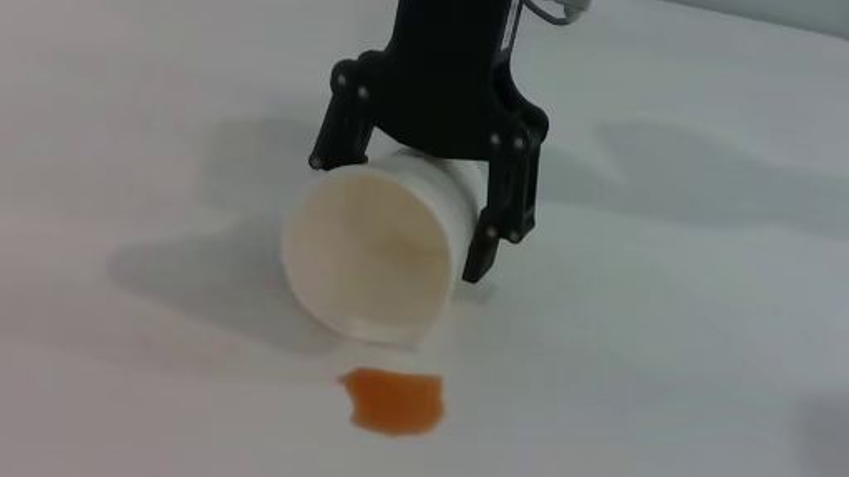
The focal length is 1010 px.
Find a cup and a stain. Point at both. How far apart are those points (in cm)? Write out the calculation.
Cup: at (372, 250), depth ~ 39.8 cm
Stain: at (395, 401), depth ~ 37.4 cm
Difference in the image plane ~ 5.7 cm
Depth difference = 39.8 - 37.4 = 2.4 cm
Straight-line distance = sqrt(difference in the image plane**2 + depth difference**2) = sqrt(5.7**2 + 2.4**2) = 6.2 cm
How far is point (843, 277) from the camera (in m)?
0.513
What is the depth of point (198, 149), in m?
0.510
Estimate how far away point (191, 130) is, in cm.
52.8
